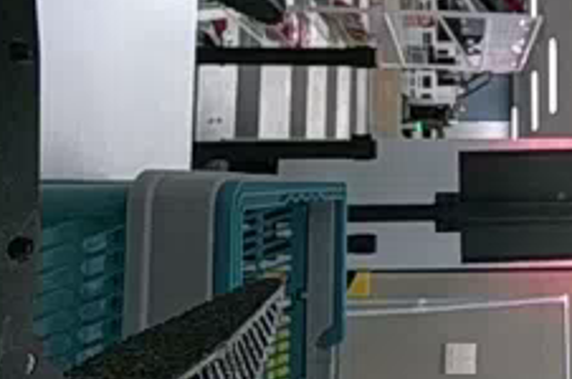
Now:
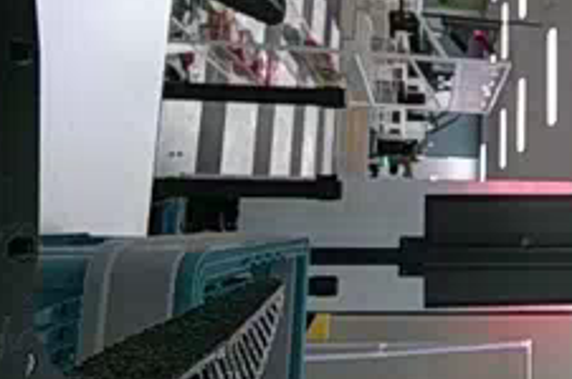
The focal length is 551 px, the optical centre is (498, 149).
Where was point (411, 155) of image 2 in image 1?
[443, 120]
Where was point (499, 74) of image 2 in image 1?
[530, 29]
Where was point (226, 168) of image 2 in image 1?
[264, 133]
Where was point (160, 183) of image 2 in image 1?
[201, 147]
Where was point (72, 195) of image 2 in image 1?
[115, 145]
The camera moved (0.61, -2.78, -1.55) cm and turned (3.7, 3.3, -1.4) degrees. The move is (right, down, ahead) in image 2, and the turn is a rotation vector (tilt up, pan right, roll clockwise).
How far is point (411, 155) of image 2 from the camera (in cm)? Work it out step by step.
Same point in image 1: (443, 120)
Lens distortion: small
With the camera's turn undone = (443, 120) rotated by (-3.7, -3.3, 1.4) degrees = (411, 154)
Shift in y = 154 - 155 = -1 px, too small to triangulate
Depth by eye ≈ 543.4 cm
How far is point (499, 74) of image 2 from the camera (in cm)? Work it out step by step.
Same point in image 1: (530, 29)
Lens distortion: small
With the camera's turn undone = (530, 29) rotated by (-3.7, -3.3, 1.4) degrees = (500, 66)
Shift in y = 66 - 74 = -8 px, too small to triangulate
Depth by eye ≈ 207.7 cm
